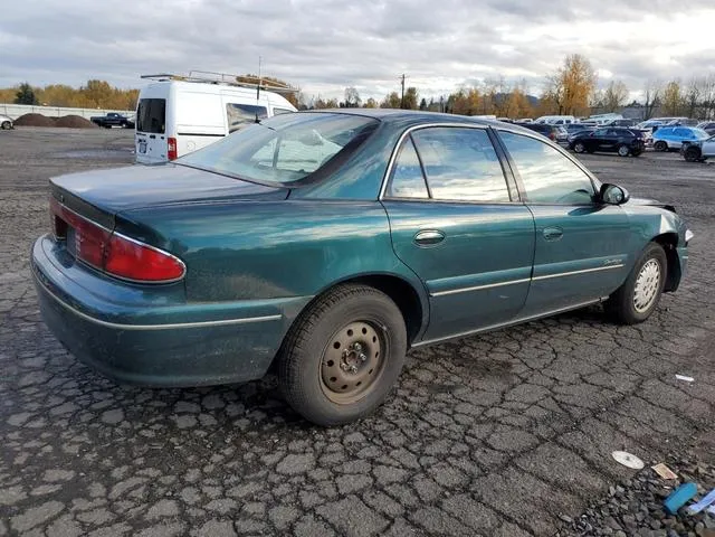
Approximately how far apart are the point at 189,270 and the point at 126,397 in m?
1.23

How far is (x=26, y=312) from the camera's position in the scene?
4.52m

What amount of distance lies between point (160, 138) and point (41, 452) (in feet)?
29.4

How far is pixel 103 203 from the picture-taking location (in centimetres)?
266

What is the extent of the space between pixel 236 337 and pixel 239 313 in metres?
0.11

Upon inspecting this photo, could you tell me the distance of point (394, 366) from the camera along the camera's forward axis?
126 inches

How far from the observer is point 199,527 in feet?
7.56

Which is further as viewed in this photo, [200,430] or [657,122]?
[657,122]

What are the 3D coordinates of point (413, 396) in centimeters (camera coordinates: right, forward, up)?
(33, 350, -75)

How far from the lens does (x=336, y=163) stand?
10.0ft

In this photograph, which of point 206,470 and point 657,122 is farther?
point 657,122

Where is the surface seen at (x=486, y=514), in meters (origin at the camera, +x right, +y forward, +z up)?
(0.54, 2.47, -1.02)

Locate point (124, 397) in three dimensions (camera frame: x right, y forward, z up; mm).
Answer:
(-1287, 3289, -713)

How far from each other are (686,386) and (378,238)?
2.35 meters

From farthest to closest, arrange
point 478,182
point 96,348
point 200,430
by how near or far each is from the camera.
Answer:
point 478,182, point 200,430, point 96,348

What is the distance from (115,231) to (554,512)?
2.21m

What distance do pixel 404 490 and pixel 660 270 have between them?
3514 mm

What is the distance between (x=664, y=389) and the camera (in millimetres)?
3738

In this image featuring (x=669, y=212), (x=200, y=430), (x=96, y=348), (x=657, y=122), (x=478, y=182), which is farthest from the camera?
(x=657, y=122)

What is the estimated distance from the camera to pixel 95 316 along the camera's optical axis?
8.21 feet

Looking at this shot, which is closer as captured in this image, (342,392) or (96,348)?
(96,348)

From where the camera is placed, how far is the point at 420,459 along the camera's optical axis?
2.84m

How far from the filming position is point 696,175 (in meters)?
22.2
